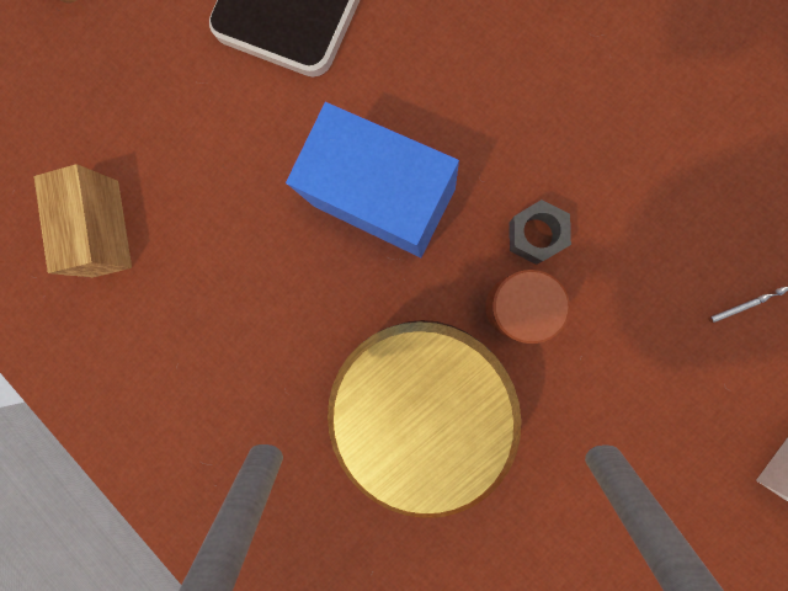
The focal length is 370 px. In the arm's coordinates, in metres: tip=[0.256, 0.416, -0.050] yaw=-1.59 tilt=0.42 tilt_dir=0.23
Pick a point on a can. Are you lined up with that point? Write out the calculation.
Can: pixel (424, 419)
Spot straight below the gripper: (434, 414)
Offset right in the image ≈ -0.005 m
Offset up in the image ≈ -0.002 m
Image right, in the arm's axes = (cos(yaw), sin(yaw)) = (cos(-1.59), sin(-1.59)) = (-0.019, -1.000)
Image up, in the arm's axes = (-sin(yaw), cos(yaw)) = (1.000, -0.019)
Move = offset right × image right + offset up × image up = -0.005 × (-0.019, -1.000) + (-0.002) × (1.000, -0.019) = (-0.002, 0.005) m
Target = tip + move = (0.256, 0.416) + (-0.002, 0.005) = (0.254, 0.421) m
Length of the move = √((-0.002)² + 0.005²) = 0.005 m
Lined up (within 0.02 m)? 0.005 < 0.02, so yes
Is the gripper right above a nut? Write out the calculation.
Nut: pixel (554, 223)
Spot straight below the gripper: (434, 414)
Offset right in the image ≈ 0.058 m
Offset up in the image ≈ 0.087 m
Image right, in the arm's axes = (cos(yaw), sin(yaw)) = (cos(-1.59), sin(-1.59)) = (-0.019, -1.000)
Image up, in the arm's axes = (-sin(yaw), cos(yaw)) = (1.000, -0.019)
Move = offset right × image right + offset up × image up = 0.058 × (-0.019, -1.000) + 0.087 × (1.000, -0.019) = (0.086, -0.060) m
Target = tip + move = (0.256, 0.416) + (0.086, -0.060) = (0.342, 0.356) m
Length of the move = √(0.086² + (-0.060)²) = 0.105 m
Lined up (within 0.02 m)? 0.105 ≥ 0.02, so no
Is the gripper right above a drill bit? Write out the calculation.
Drill bit: pixel (746, 305)
Spot straight below the gripper: (434, 414)
Offset right in the image ≈ 0.145 m
Offset up in the image ≈ 0.047 m
Image right, in the arm's axes = (cos(yaw), sin(yaw)) = (cos(-1.59), sin(-1.59)) = (-0.019, -1.000)
Image up, in the arm's axes = (-sin(yaw), cos(yaw)) = (1.000, -0.019)
Move = offset right × image right + offset up × image up = 0.145 × (-0.019, -1.000) + 0.047 × (1.000, -0.019) = (0.044, -0.146) m
Target = tip + move = (0.256, 0.416) + (0.044, -0.146) = (0.300, 0.270) m
Length of the move = √(0.044² + (-0.146)²) = 0.152 m
Lined up (within 0.02 m)? 0.152 ≥ 0.02, so no
